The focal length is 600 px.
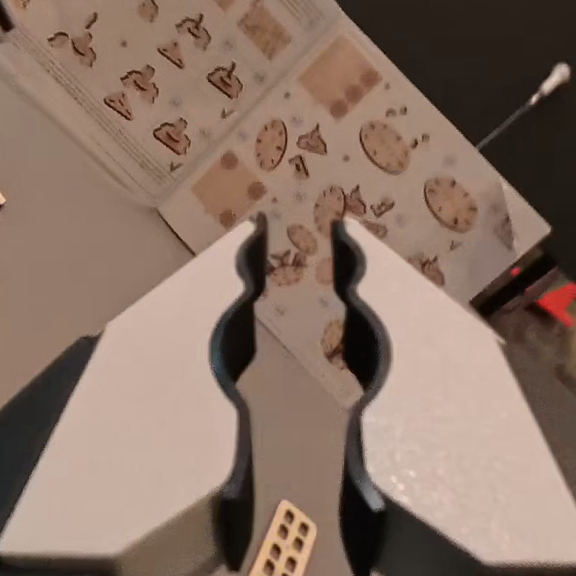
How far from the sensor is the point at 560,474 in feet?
0.237

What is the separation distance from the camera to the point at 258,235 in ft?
0.405

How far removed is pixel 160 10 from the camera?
0.357 meters

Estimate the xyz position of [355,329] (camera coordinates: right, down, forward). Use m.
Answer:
(0.012, 0.007, 0.105)

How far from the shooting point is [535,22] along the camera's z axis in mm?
356

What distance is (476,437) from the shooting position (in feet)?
0.253

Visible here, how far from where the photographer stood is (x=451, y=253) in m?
0.362

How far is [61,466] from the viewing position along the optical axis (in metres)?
0.075

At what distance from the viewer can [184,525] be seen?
0.224 feet

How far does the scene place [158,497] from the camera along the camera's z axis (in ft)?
0.232
